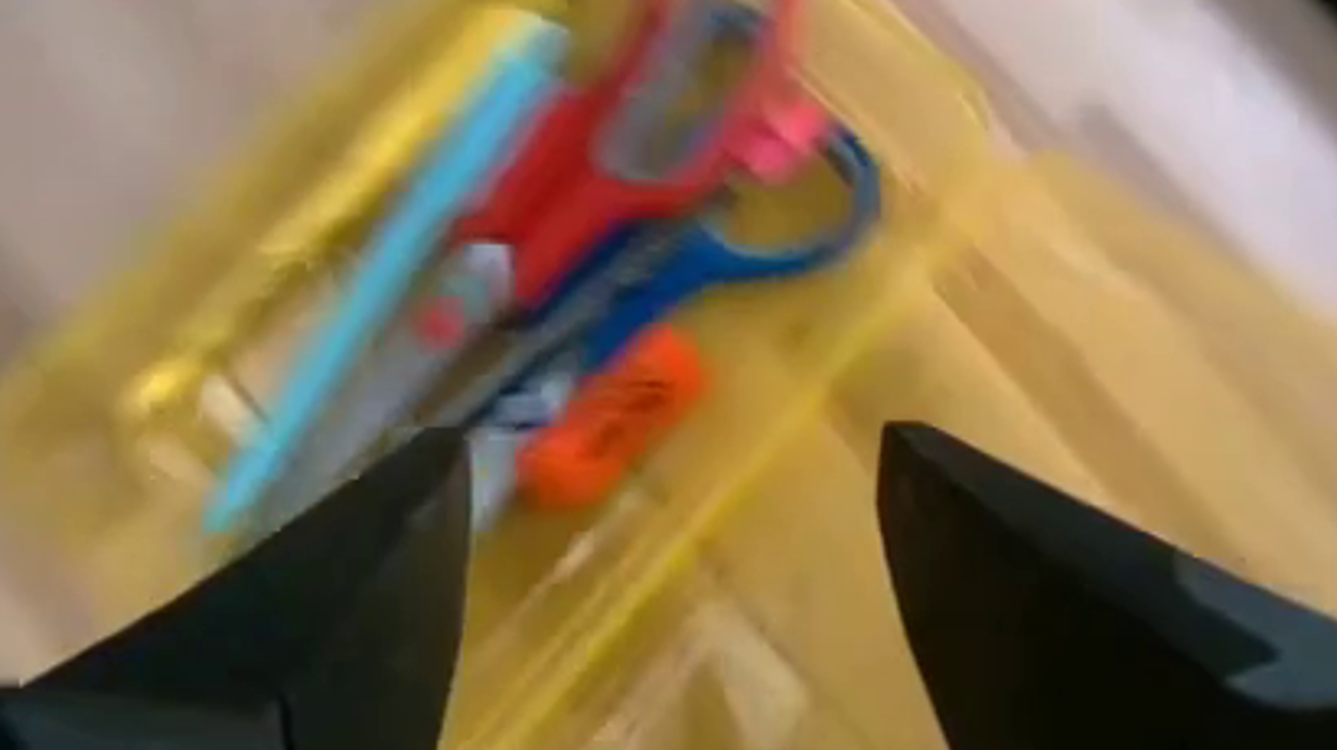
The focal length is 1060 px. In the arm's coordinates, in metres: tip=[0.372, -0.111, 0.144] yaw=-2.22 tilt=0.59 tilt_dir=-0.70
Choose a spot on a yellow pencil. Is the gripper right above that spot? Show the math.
Yellow pencil: pixel (308, 233)
Where the gripper would land: (613, 498)
Offset right in the picture ≈ -0.074 m
Offset up in the picture ≈ 0.063 m
Picture right, in the arm's axes = (cos(yaw), sin(yaw)) = (cos(-2.22), sin(-2.22)) = (-0.605, -0.797)
Picture up, in the arm's axes = (-sin(yaw), cos(yaw)) = (0.797, -0.605)
Move = offset right × picture right + offset up × picture up = -0.074 × (-0.605, -0.797) + 0.063 × (0.797, -0.605) = (0.095, 0.021) m
Target = tip + move = (0.372, -0.111) + (0.095, 0.021) = (0.467, -0.090) m
Distance to move = √(0.095² + 0.021²) = 0.097 m
Lined up (within 0.02 m)? 0.097 ≥ 0.02, so no
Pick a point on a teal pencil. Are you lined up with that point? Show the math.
Teal pencil: pixel (392, 255)
Where the gripper would land: (613, 498)
Offset right in the picture ≈ -0.053 m
Offset up in the picture ≈ 0.056 m
Picture right, in the arm's axes = (cos(yaw), sin(yaw)) = (cos(-2.22), sin(-2.22)) = (-0.605, -0.797)
Picture up, in the arm's axes = (-sin(yaw), cos(yaw)) = (0.797, -0.605)
Move = offset right × picture right + offset up × picture up = -0.053 × (-0.605, -0.797) + 0.056 × (0.797, -0.605) = (0.077, 0.008) m
Target = tip + move = (0.372, -0.111) + (0.077, 0.008) = (0.449, -0.103) m
Distance to move = √(0.077² + 0.008²) = 0.077 m
Lined up (within 0.02 m)? 0.077 ≥ 0.02, so no
